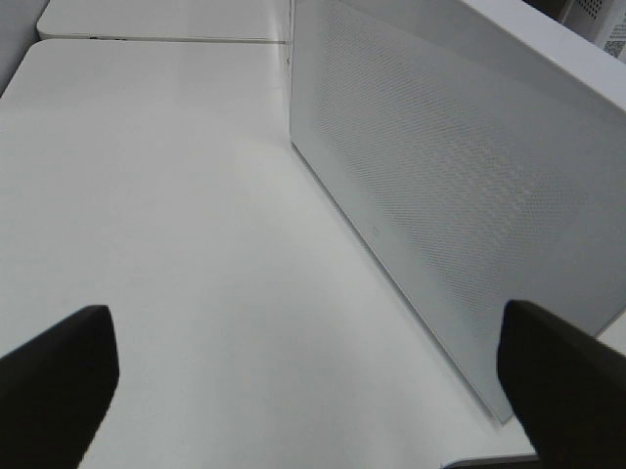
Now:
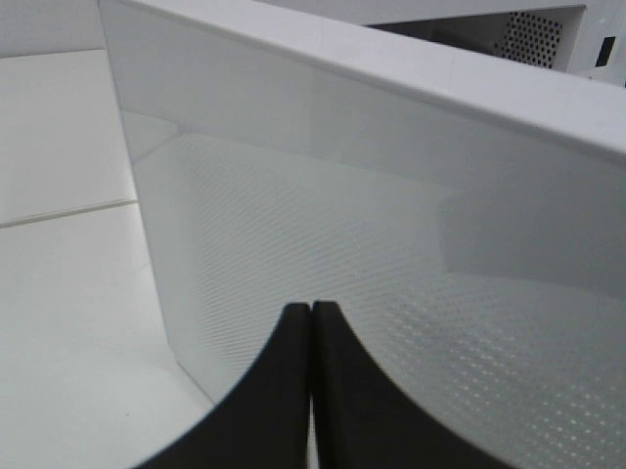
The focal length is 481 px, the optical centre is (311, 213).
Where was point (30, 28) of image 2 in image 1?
out of view
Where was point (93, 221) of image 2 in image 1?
[245, 49]
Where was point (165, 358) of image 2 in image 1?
[284, 142]
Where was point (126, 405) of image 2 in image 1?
[258, 159]
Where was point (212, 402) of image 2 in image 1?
[308, 170]
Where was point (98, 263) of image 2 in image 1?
[246, 78]
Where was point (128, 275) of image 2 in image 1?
[266, 90]
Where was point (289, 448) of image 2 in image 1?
on the gripper
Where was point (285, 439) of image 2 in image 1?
on the gripper
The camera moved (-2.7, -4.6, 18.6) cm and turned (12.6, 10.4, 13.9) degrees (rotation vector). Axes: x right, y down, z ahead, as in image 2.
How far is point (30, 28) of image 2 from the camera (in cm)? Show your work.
In image 1: out of view, so can't triangulate
Estimated depth ≈ 85.8 cm
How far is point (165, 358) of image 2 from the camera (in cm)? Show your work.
In image 1: (284, 142)
Lens distortion: small
Without the rotation = (284, 142) rotated by (-12.6, -10.4, -13.9) degrees = (192, 267)
Parallax in y = 267 − 358 = -91 px
Pixels from centre = 267 − 213 = 54 px
Depth = (focal length × move down − pixels from centre × move ahead) ÷ parallax = (481 × (-4.6) − 54 × 18.6) ÷ (-91) = (-2212.6 − 1004.4) ÷ (-91) = -3217 ÷ (-91) = 35.4 cm
